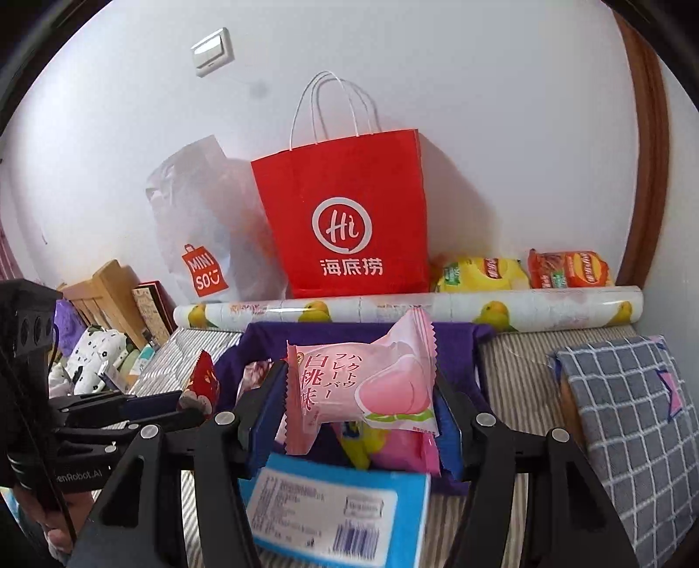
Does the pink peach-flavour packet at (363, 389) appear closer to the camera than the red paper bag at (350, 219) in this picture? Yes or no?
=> yes
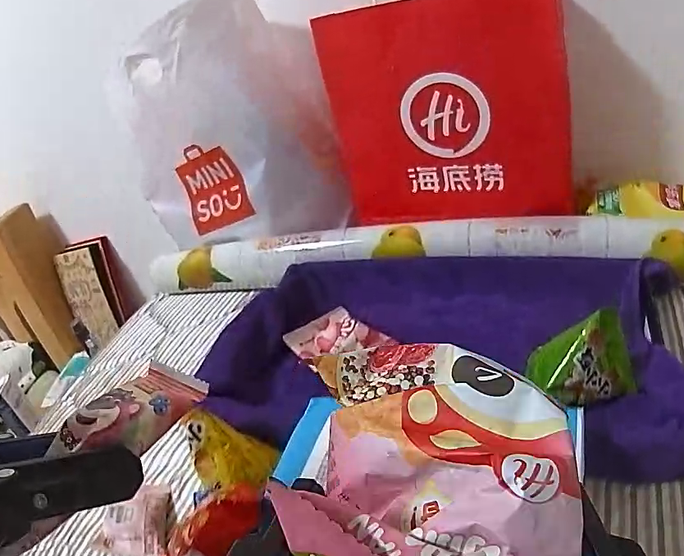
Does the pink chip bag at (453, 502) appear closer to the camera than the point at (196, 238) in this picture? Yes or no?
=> yes
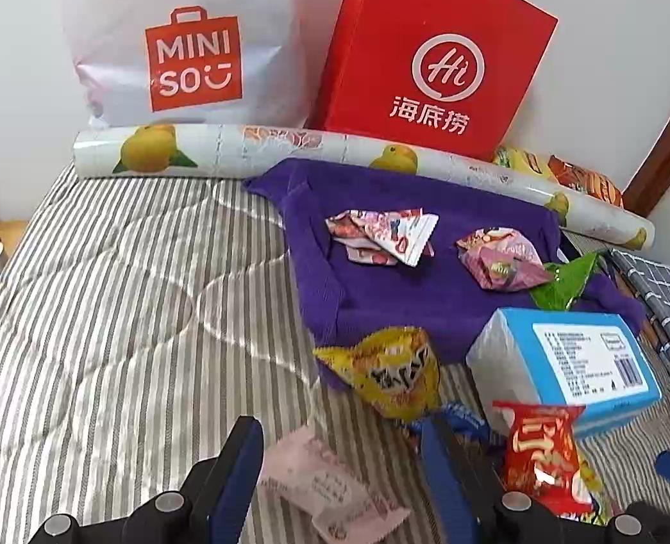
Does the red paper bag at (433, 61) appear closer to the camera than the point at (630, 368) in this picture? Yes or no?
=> no
